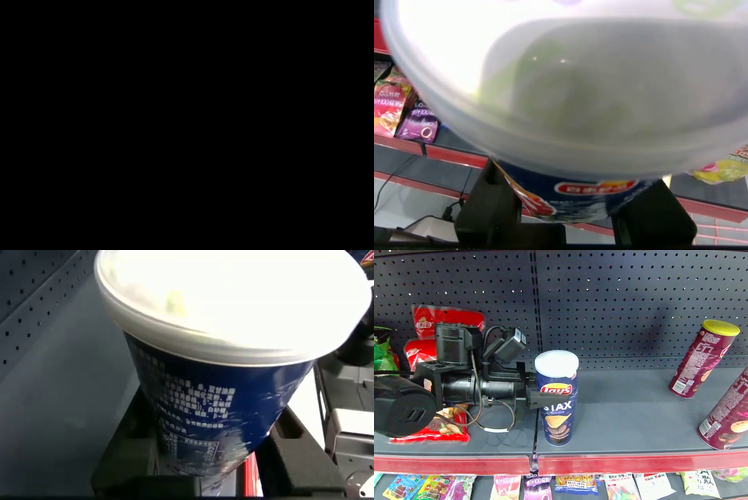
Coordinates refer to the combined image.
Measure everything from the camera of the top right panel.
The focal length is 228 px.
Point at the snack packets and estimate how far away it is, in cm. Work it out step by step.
Location: (387, 104)
Opposite edges: (376, 133), (395, 82)
Apparent span = sqrt((395 - 376)**2 + (133 - 82)**2) = 54 px
True span ~ 16.0 cm
Depth = focal length * true span / apparent span = 228 * 16.0 / 54 = 67.6 cm
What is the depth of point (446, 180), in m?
1.002
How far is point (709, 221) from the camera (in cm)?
95.5
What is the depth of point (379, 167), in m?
1.038
